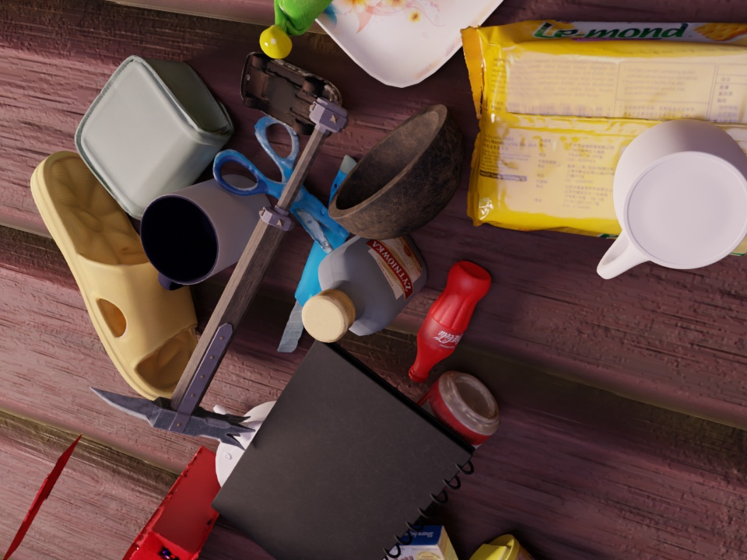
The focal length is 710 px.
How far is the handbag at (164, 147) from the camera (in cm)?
64.9
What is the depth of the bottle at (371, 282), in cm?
56.6
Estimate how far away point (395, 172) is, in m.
0.53
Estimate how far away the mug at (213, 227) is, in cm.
64.8
